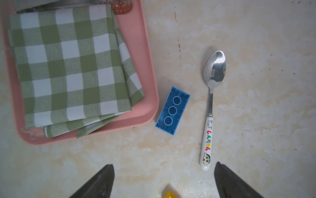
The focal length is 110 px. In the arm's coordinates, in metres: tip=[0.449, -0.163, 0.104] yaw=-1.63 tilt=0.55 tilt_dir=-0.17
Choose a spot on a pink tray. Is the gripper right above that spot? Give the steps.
Pink tray: pixel (150, 95)
Going straight down, the gripper lands at: (158, 141)
Error right in the picture ≈ -0.013 m
Error up in the picture ≈ 0.071 m
Picture right, in the arm's axes = (cos(yaw), sin(yaw)) = (cos(-1.63), sin(-1.63)) = (-0.059, -0.998)
Picture up, in the arm's axes = (-sin(yaw), cos(yaw)) = (0.998, -0.059)
Move = error right · picture right + error up · picture up = -0.013 · (-0.059, -0.998) + 0.071 · (0.998, -0.059) = (0.072, 0.009) m
Goal = tip + move = (0.449, -0.163) + (0.072, 0.009) = (0.521, -0.154) m
Length of the move = √(0.072² + 0.009²) = 0.073 m
Lined up (within 0.02 m)? 0.073 ≥ 0.02, so no
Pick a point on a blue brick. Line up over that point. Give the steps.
Blue brick: pixel (172, 111)
Going straight down, the gripper lands at: (158, 141)
Error right in the picture ≈ 0.021 m
Error up in the picture ≈ 0.046 m
Picture right, in the arm's axes = (cos(yaw), sin(yaw)) = (cos(-1.63), sin(-1.63)) = (-0.059, -0.998)
Picture up, in the arm's axes = (-sin(yaw), cos(yaw)) = (0.998, -0.059)
Move = error right · picture right + error up · picture up = 0.021 · (-0.059, -0.998) + 0.046 · (0.998, -0.059) = (0.045, -0.024) m
Goal = tip + move = (0.449, -0.163) + (0.045, -0.024) = (0.494, -0.187) m
Length of the move = √(0.045² + (-0.024)²) = 0.051 m
Already lined up (within 0.02 m)? 0.051 ≥ 0.02, so no
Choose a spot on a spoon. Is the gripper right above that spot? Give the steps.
Spoon: pixel (210, 109)
Going straight down, the gripper lands at: (158, 141)
Error right in the picture ≈ 0.087 m
Error up in the picture ≈ 0.049 m
Picture right, in the arm's axes = (cos(yaw), sin(yaw)) = (cos(-1.63), sin(-1.63)) = (-0.059, -0.998)
Picture up, in the arm's axes = (-sin(yaw), cos(yaw)) = (0.998, -0.059)
Move = error right · picture right + error up · picture up = 0.087 · (-0.059, -0.998) + 0.049 · (0.998, -0.059) = (0.044, -0.090) m
Goal = tip + move = (0.449, -0.163) + (0.044, -0.090) = (0.493, -0.253) m
Length of the move = √(0.044² + (-0.090)²) = 0.100 m
Lined up (within 0.02 m)? 0.100 ≥ 0.02, so no
